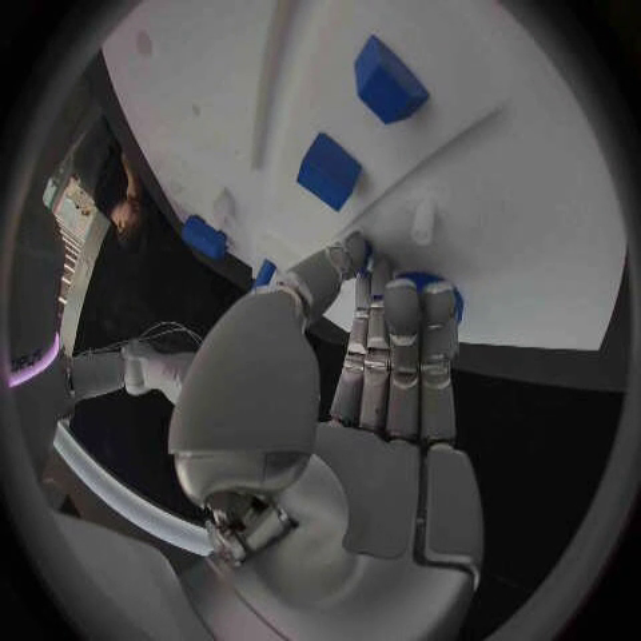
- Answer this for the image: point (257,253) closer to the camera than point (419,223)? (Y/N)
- N.
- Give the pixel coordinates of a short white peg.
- (423,221)
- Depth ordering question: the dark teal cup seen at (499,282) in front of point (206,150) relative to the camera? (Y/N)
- No dark teal cup in view, so I can't say.
